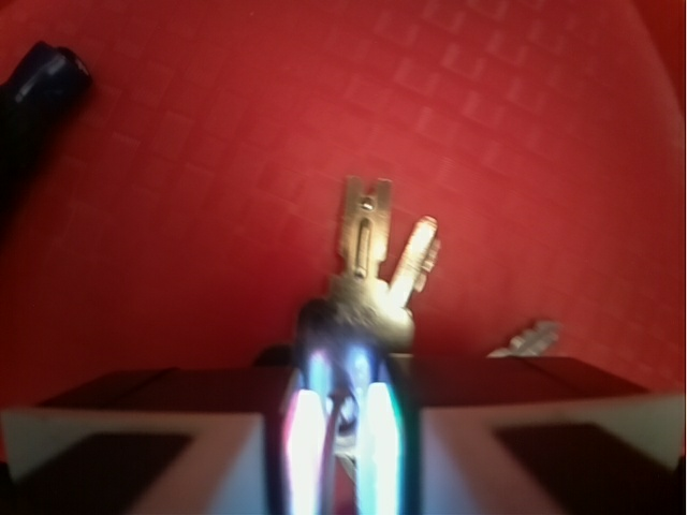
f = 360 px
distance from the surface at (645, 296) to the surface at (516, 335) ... 0.041 meters
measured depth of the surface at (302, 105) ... 0.082 meters
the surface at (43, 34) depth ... 0.077 meters
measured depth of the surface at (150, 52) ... 0.080 meters
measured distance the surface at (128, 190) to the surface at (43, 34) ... 0.046 meters
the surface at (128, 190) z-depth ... 0.080 meters
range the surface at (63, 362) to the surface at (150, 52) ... 0.076 meters
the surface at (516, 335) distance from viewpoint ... 0.086 meters
